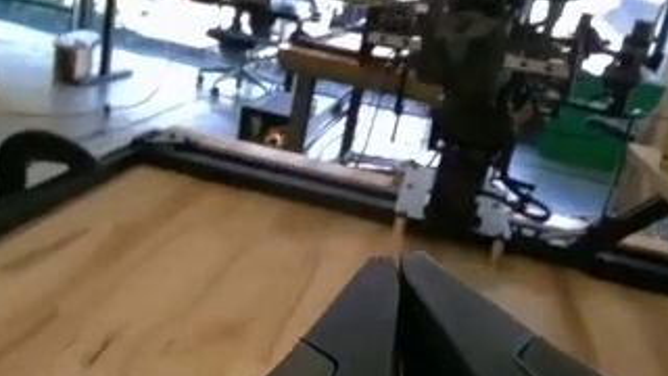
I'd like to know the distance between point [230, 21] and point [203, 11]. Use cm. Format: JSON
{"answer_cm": 22.1}
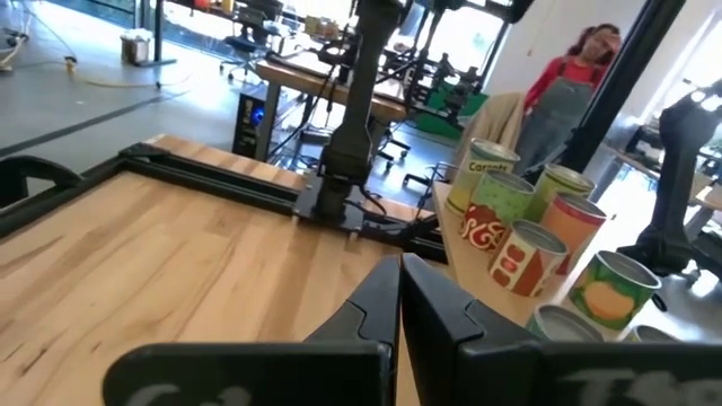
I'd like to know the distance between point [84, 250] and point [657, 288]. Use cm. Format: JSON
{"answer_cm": 63.6}
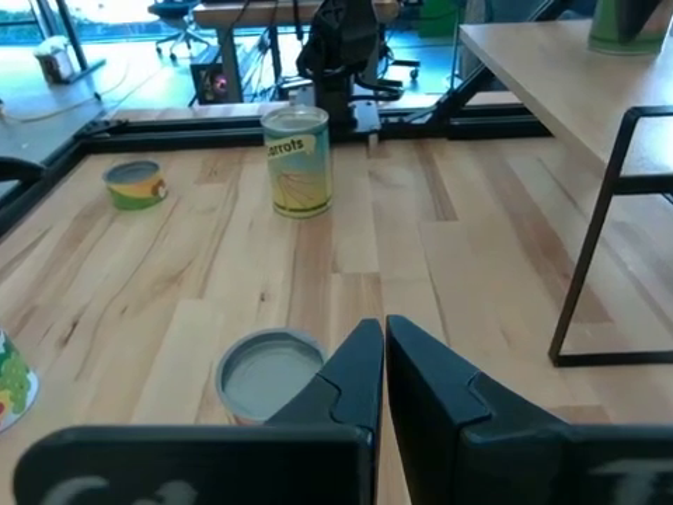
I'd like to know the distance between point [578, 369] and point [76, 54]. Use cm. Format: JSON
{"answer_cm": 451.5}
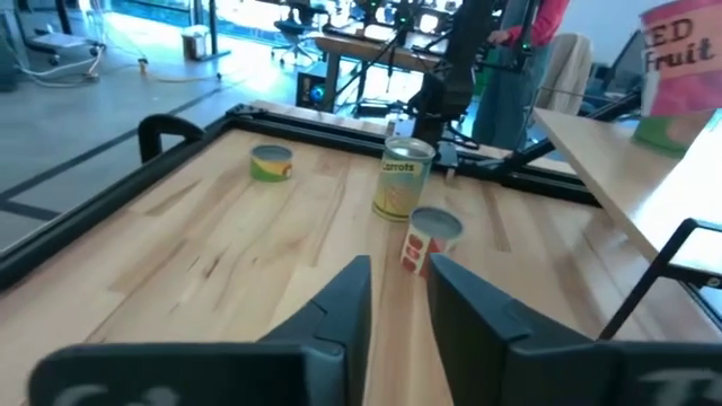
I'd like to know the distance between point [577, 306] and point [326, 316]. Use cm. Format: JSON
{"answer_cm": 44.2}
